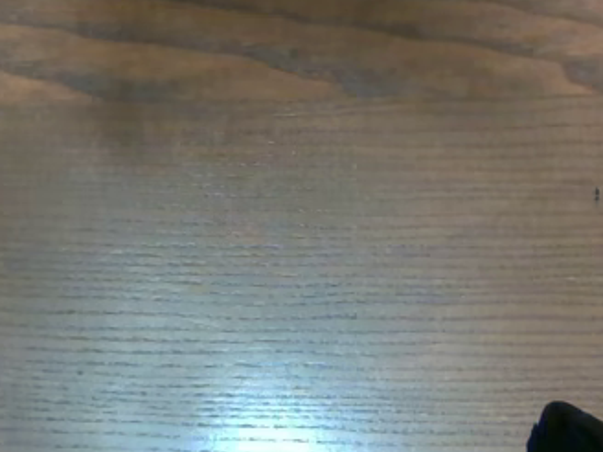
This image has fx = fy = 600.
From the viewpoint of this photo, pixel <466, 256> is 224 mm away.
The z-distance from the camera to pixel <85, 320> is 211 mm.
The z-distance from the camera to pixel <484, 83> is 215 mm.
Measured in 3D, the distance from pixel <219, 199> to pixel <375, 217> is 56 mm.
In this image, the depth of pixel <375, 217> is roughly 218 mm.
The scene depth at pixel <513, 232> is 224 mm.
From where the picture was taken, pixel <219, 199> is about 210 mm away.
